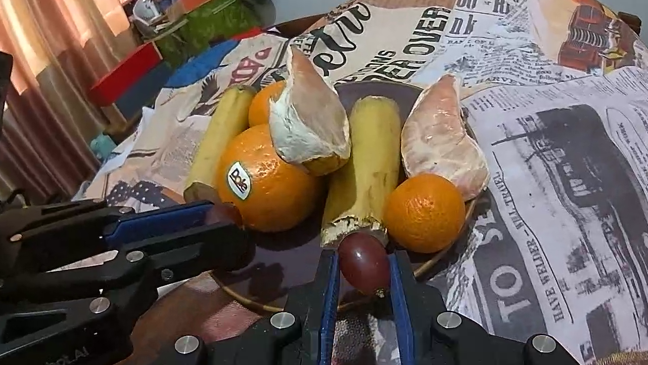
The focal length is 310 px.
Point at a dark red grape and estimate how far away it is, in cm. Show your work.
Position in the image: (362, 255)
Opposite edges: (357, 232), (369, 294)
Span in the image = sqrt((369 - 357)^2 + (294 - 232)^2) = 63 px
True span ≈ 2.5 cm
Depth = focal length * true span / span in the image = 310 * 2.5 / 63 = 12.3 cm
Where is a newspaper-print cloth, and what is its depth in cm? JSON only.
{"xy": [612, 237], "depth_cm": 13.0}
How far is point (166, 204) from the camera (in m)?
0.22
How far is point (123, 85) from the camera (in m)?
0.80
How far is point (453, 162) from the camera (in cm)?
16.0
